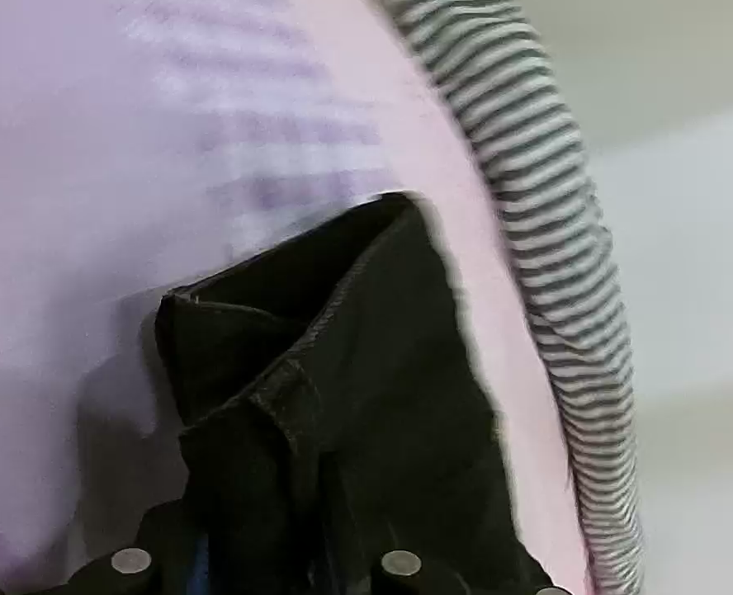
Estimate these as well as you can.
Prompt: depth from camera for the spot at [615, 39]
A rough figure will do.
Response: Roughly 51 cm

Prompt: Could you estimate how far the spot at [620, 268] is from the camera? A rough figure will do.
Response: Roughly 60 cm

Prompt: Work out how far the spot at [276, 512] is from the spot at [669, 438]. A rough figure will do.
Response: Roughly 73 cm

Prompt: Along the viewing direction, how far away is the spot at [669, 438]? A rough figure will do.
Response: Roughly 64 cm

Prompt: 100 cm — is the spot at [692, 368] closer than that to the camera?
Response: Yes

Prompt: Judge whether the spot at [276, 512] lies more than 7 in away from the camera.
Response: No

